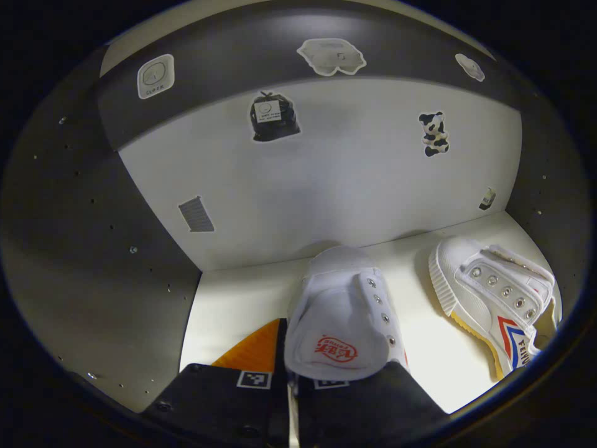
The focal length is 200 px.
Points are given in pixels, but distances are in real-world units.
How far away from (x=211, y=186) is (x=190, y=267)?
0.425ft

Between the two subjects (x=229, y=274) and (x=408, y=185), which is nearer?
(x=408, y=185)

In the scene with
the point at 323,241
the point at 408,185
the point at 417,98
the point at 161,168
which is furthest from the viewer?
the point at 323,241

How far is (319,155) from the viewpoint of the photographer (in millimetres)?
144

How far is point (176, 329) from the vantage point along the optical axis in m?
0.149

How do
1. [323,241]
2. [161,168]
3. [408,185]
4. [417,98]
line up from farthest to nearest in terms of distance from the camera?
[323,241]
[408,185]
[161,168]
[417,98]

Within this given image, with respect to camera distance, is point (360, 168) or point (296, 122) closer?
point (296, 122)

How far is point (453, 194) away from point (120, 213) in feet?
1.104

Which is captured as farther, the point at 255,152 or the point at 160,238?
the point at 160,238

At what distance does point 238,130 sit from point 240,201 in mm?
71

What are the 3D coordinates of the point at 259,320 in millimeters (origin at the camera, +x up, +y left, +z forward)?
(-110, 39, 175)

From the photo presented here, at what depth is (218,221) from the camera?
18.2 cm

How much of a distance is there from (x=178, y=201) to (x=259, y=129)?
0.347ft

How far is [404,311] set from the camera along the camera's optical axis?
151 millimetres

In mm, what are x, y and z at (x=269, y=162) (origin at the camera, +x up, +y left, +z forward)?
(54, 22, 146)

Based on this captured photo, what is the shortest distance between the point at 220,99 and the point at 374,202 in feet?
0.538

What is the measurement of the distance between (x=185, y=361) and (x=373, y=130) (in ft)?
0.984

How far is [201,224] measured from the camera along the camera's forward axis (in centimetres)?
18.3

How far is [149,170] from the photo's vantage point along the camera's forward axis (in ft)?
0.444

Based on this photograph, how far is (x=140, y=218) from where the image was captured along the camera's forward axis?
14.7cm

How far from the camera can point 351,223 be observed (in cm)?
19.6

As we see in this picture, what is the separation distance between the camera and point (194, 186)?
6.05 inches

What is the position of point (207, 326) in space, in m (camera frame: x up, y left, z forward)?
(-0.127, 0.099, 0.174)
